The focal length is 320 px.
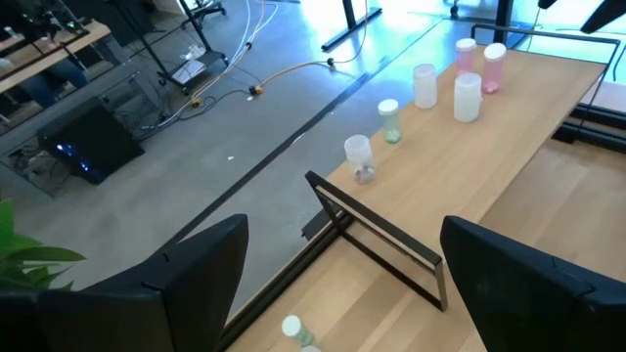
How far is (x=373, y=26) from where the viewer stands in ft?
9.441

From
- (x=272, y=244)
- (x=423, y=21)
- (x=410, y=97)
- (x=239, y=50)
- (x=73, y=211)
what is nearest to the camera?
(x=272, y=244)

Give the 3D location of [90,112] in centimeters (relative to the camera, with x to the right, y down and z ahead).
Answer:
(-161.5, -47.3, 224.1)

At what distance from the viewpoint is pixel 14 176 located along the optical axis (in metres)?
2.327

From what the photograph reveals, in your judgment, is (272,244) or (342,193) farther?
(272,244)

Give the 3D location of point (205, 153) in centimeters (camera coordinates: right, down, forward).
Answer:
(-80.9, -19.1, 232.3)

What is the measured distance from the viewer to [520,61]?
1.628 feet

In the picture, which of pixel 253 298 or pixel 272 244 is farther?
pixel 272 244

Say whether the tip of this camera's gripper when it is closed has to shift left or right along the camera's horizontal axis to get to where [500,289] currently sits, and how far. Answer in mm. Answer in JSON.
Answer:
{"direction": "right", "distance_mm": 35}

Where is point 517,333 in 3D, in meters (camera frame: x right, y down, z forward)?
(0.046, 0.035, 0.071)

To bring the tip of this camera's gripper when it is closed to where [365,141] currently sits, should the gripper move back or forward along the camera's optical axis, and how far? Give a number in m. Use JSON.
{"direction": "forward", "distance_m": 0.286}

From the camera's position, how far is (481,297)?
0.273 ft

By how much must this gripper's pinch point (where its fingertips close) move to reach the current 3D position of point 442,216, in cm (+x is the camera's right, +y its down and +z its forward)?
(13.6, 2.4, 25.4)

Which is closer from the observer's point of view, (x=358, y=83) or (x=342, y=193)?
(x=342, y=193)

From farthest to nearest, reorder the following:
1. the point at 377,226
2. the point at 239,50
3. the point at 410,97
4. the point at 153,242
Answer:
the point at 239,50, the point at 410,97, the point at 153,242, the point at 377,226

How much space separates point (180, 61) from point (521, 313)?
149.12 inches

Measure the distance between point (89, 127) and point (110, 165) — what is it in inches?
13.49

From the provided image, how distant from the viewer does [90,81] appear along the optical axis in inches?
89.52

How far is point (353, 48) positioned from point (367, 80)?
1.809 ft

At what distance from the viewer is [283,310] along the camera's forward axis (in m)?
0.498

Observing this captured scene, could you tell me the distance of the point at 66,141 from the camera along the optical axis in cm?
221.5

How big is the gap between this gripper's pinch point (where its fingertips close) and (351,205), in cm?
26.2

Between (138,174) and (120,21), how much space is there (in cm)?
183.2

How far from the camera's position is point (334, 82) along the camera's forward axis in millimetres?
2447

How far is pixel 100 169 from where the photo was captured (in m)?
2.453

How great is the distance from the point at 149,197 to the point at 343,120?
143.6cm

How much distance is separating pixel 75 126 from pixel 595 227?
2.786 meters
